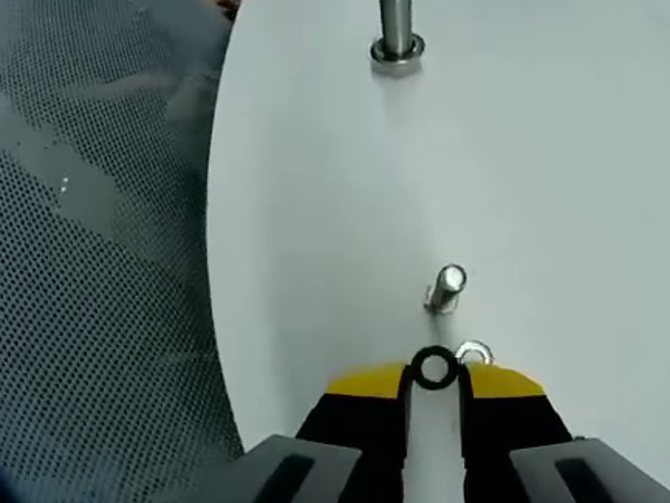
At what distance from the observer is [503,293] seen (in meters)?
0.15

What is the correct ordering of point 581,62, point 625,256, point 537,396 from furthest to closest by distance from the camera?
point 581,62
point 625,256
point 537,396

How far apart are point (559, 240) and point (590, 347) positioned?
64mm

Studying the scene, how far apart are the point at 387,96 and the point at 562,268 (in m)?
0.16

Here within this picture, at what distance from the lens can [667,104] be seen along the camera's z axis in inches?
5.72

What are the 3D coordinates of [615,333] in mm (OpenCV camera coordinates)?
(149, 51, 128)

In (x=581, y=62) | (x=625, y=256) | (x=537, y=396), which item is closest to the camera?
(x=537, y=396)

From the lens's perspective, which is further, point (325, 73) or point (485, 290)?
point (325, 73)

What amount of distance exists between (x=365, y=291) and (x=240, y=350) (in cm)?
8.1

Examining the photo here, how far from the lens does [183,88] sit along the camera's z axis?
0.24 meters

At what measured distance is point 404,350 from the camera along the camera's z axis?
0.16 metres

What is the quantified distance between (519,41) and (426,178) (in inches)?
6.17

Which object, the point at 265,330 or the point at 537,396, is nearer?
the point at 537,396

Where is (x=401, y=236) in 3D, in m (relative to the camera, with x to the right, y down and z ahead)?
(0.036, -0.008, 0.174)

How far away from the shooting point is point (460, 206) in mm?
170

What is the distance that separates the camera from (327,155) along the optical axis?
0.651 feet

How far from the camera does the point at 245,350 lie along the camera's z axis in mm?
179

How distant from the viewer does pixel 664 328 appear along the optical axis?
0.384 feet

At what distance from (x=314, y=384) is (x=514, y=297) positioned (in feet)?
0.38

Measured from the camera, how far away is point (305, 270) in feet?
0.60

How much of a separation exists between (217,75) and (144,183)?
5.37 inches

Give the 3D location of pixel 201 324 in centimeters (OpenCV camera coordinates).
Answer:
(-9.6, 5.1, 21.6)
